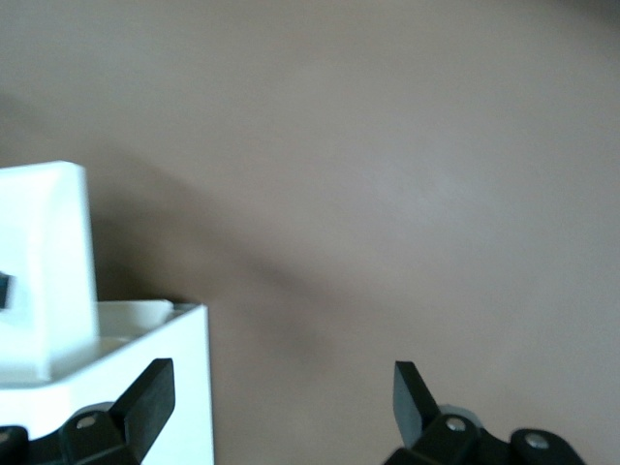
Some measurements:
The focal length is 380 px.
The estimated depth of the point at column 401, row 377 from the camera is 13 cm.
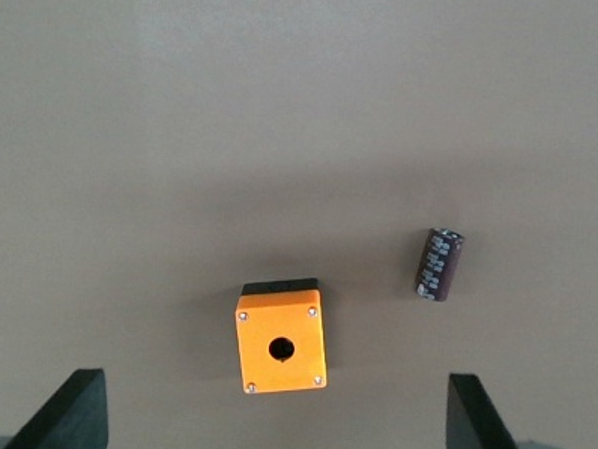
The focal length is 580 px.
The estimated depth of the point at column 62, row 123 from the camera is 51 cm.
